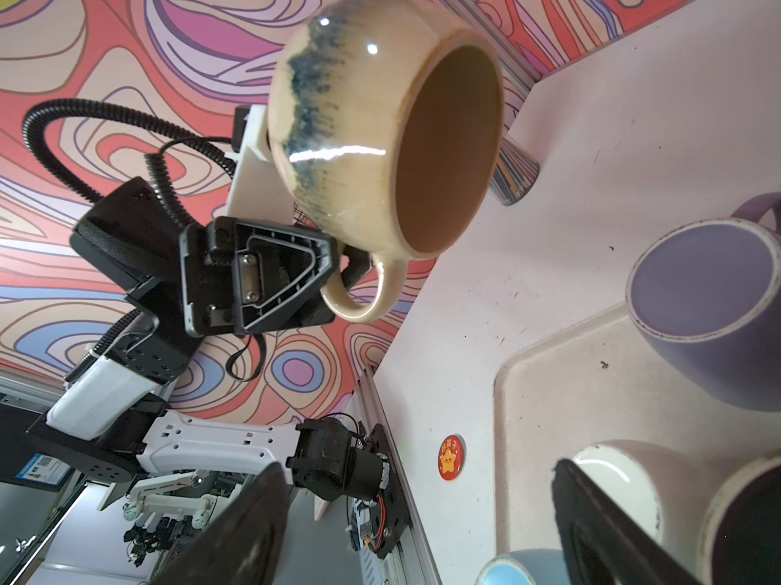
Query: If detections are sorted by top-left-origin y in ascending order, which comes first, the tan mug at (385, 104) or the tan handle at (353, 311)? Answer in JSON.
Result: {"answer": "the tan mug"}
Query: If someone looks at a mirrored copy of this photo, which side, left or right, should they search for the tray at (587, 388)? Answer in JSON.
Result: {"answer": "left"}
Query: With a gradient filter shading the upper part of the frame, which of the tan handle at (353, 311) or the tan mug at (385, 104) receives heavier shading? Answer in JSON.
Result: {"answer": "the tan mug"}
